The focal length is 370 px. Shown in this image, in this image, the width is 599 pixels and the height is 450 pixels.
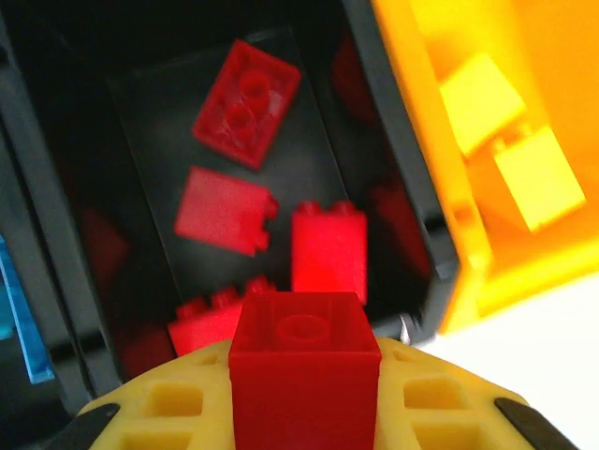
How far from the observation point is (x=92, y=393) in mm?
110

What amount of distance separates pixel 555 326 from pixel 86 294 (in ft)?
0.75

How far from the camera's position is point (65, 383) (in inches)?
4.29

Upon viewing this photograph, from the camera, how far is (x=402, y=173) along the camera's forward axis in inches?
4.66

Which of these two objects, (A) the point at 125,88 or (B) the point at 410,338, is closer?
(B) the point at 410,338

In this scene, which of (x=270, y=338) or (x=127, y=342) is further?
(x=127, y=342)

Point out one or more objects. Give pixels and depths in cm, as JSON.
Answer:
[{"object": "held brick", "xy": [305, 398], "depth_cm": 5.8}, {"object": "red brick", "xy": [304, 361], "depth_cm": 5.7}]

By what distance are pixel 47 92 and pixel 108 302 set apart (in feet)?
0.24

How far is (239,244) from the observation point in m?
0.17

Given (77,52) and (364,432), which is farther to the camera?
(77,52)

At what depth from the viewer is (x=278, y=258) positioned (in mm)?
189

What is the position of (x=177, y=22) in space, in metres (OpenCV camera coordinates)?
(-0.054, -0.089, 0.160)

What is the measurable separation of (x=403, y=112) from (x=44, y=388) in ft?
0.68

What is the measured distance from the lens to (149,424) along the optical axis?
2.25 inches

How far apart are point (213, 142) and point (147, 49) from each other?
0.06 meters

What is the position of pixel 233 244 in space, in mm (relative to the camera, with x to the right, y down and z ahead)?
(-31, 9, 171)

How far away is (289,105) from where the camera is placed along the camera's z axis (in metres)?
0.19

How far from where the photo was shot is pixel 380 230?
0.16 metres
